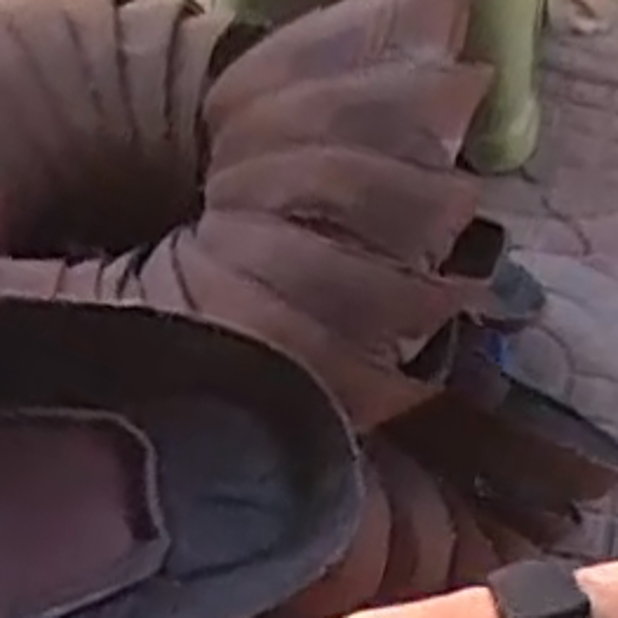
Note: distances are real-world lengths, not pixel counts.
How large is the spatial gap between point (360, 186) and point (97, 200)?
154 millimetres

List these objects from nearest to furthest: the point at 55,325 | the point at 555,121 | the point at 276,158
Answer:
1. the point at 55,325
2. the point at 276,158
3. the point at 555,121

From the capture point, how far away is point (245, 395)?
533mm

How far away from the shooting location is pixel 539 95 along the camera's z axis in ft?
4.302

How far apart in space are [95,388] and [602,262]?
2.411 feet

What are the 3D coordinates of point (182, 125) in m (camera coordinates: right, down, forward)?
(-0.076, -0.108, 0.831)

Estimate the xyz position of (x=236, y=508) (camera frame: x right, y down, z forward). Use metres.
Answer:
(-0.029, 0.079, 0.534)

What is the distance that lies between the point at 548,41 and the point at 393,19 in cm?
59.0

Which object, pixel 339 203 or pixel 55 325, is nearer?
pixel 55 325

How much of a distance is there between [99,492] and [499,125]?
81.1 cm

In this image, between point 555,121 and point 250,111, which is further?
point 555,121

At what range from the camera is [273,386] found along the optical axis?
21.12 inches

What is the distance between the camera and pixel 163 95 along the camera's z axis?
0.836m

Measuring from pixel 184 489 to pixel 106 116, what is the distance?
0.340 meters

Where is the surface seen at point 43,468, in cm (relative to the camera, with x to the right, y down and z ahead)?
(-10.2, 6.1, 52.0)

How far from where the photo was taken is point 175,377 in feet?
1.727

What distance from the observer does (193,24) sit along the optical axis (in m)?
0.860

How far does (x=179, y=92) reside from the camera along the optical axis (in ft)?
2.751

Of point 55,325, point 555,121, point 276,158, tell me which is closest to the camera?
point 55,325

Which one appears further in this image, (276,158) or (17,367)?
(276,158)

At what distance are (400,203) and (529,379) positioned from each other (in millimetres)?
306

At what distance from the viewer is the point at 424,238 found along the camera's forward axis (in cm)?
78.0

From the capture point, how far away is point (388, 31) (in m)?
0.815
